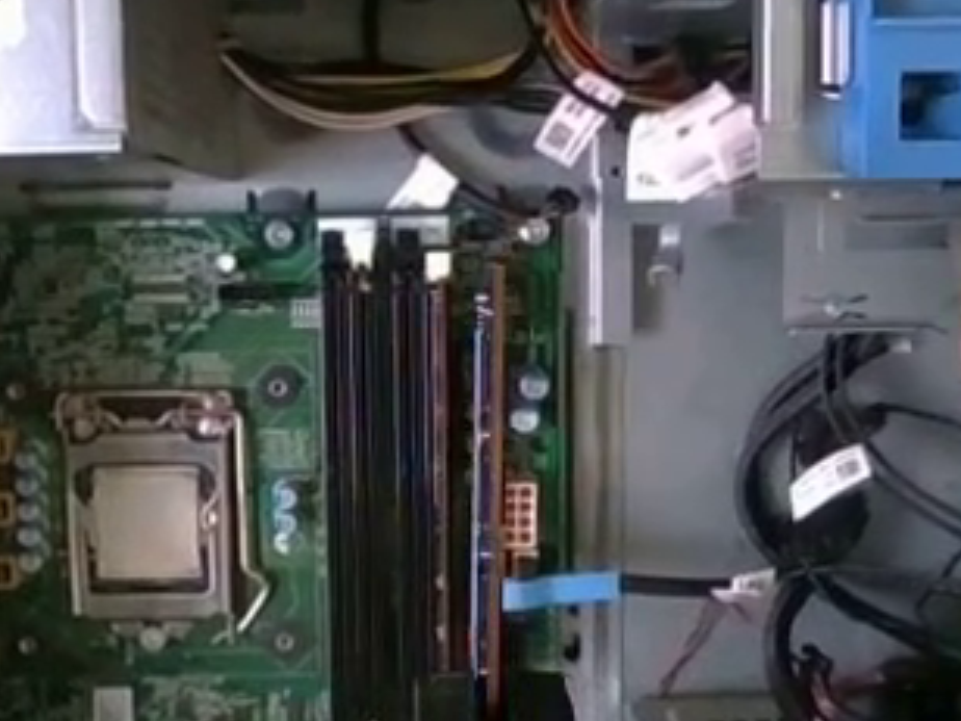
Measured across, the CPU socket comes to 5 centimetres.
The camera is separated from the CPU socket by 35 centimetres.
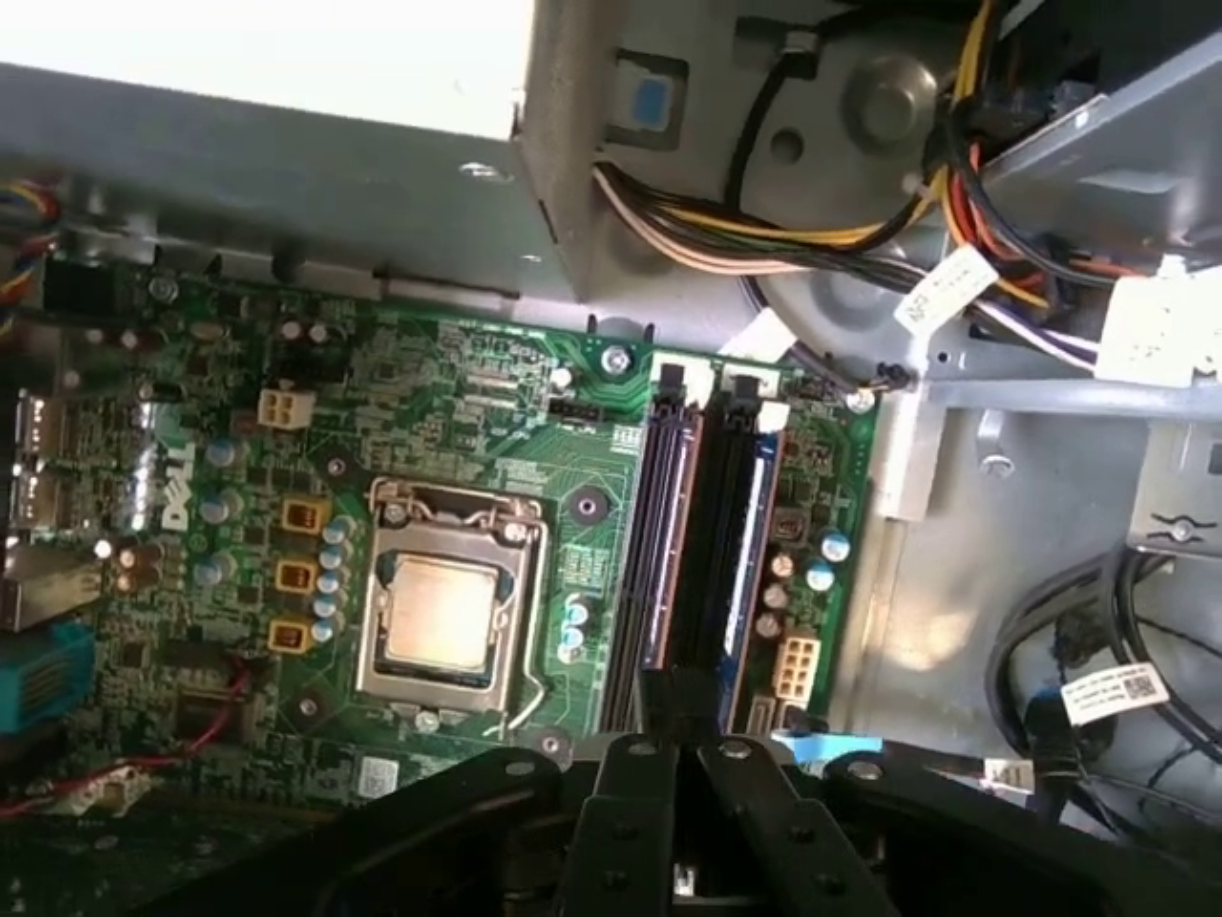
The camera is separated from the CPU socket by 22 centimetres.
